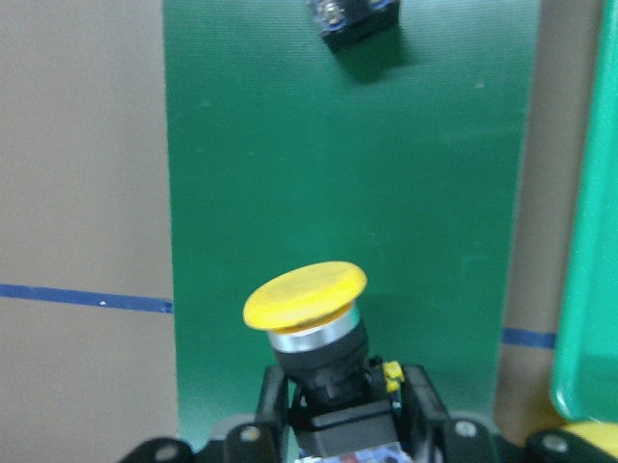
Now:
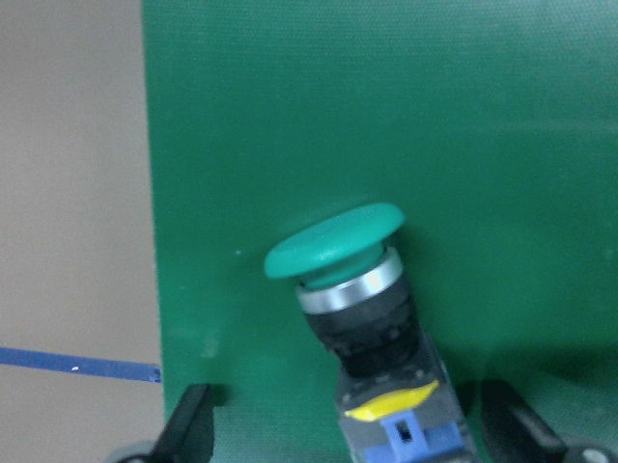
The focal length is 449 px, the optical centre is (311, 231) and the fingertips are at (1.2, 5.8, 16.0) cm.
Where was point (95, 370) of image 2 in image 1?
[119, 304]
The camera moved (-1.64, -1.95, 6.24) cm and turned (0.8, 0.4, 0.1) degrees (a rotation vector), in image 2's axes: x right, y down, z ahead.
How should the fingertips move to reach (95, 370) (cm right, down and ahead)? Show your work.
Match in image 1: (119, 304)
Lens distortion: small
Without the rotation = (119, 304) rotated by (-0.8, -0.4, -0.1) degrees = (115, 311)
Parallax in y = 311 - 370 = -59 px
Pixels from centre = 311 - 231 = 80 px
Depth = (focal length * move down - pixels from centre * move ahead) / parallax = (449 * (-1.95) - 80 * 6.24) / (-59) = (-875.55 - 499.2) / (-59) = -1374.75 / (-59) = 23.3 cm
Right of the camera = (x - centre x) * depth / focal length = (95 - 311) * 23.3 / 449 = -11.2 cm
Down from the camera = (y - centre y) * depth / focal length = (370 - 231) * 23.3 / 449 = 7.2 cm
Offset = (right, down, depth) - fingertips = (-11.2, 7.2, 23.3) - (1.2, 5.8, 16.0) = (-12.4, 1.4, 7.3) cm
Between the fingers? no
